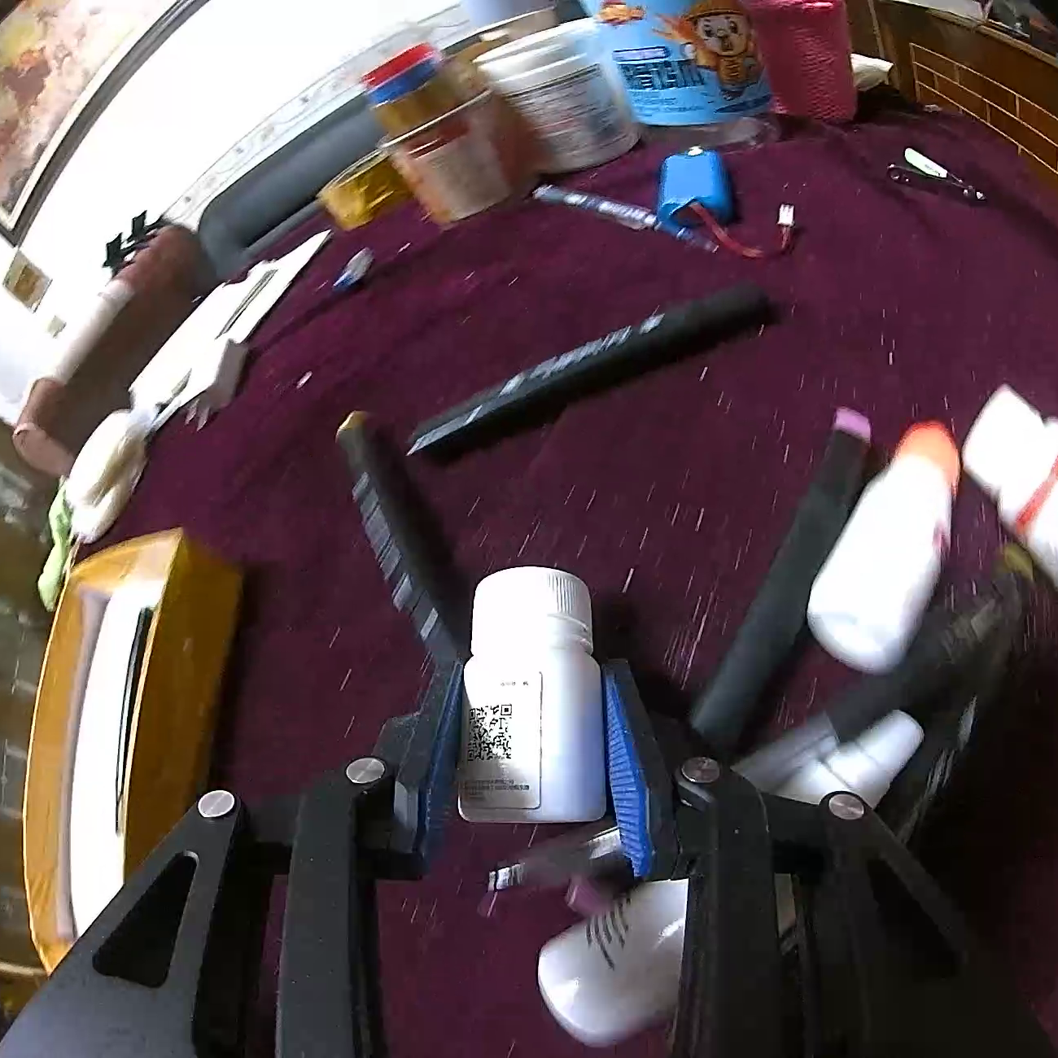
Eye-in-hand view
**How wide is the white bottle where the fingers would close on it?
A) 53 mm B) 31 mm**
B

**Work out which of the tabletop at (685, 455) and the orange cap is closer to the camera.
A) the orange cap B) the tabletop**
A

**Work out how far the black marker is from the camera's viewpoint.
A) 19 mm B) 79 mm C) 162 mm D) 39 mm**
C

**I'd like the distance from the camera to the white bottle.
A) 163 mm B) 105 mm C) 253 mm D) 395 mm**
B

